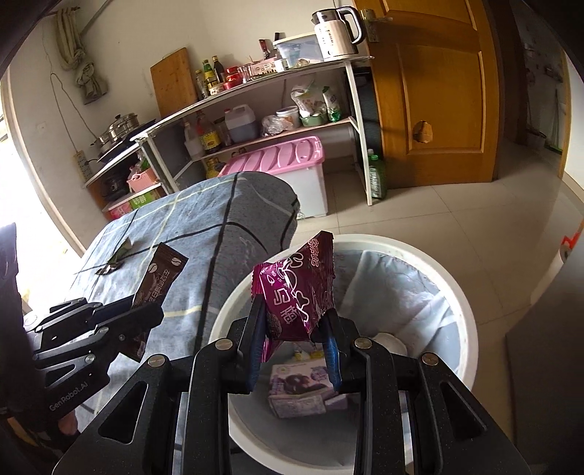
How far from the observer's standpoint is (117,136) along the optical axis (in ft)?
3.138

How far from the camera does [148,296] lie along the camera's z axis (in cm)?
14.0

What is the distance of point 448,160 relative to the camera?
94.8cm

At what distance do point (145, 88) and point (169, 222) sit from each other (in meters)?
1.426

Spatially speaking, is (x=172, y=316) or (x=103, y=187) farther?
(x=103, y=187)

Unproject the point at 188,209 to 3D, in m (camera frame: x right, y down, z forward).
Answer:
(-0.210, -0.073, 0.425)

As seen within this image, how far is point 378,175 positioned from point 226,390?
3.657 feet

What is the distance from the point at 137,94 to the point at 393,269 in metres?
1.830

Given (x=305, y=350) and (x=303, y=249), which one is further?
(x=305, y=350)

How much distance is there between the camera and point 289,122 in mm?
1077

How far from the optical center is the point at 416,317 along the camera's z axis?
21.3 centimetres

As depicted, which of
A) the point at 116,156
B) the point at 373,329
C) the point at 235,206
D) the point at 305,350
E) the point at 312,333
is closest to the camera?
the point at 312,333

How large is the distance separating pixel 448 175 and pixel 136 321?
1413mm

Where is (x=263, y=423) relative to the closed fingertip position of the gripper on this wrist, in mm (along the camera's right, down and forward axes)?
(-25, 121, 23)

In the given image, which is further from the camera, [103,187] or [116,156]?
[103,187]

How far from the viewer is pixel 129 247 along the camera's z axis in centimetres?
39.9

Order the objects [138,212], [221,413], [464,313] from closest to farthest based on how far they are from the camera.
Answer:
[221,413] < [464,313] < [138,212]

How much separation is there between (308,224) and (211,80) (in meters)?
1.037

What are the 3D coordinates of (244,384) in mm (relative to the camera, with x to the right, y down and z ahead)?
(-15, 46, 64)

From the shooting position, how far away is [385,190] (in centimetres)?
108.3

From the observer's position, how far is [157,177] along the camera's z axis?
1.020m

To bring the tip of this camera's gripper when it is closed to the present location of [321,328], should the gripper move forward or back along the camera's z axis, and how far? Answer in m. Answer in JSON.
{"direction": "back", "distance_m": 0.035}

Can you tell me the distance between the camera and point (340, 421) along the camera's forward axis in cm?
17.7

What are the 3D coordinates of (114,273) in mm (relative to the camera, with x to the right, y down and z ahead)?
(-353, 55, 346)

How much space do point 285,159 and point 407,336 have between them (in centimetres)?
91.7

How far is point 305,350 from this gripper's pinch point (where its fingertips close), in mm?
135

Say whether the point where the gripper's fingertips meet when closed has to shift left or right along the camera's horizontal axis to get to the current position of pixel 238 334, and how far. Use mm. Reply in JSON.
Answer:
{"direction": "left", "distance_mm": 23}
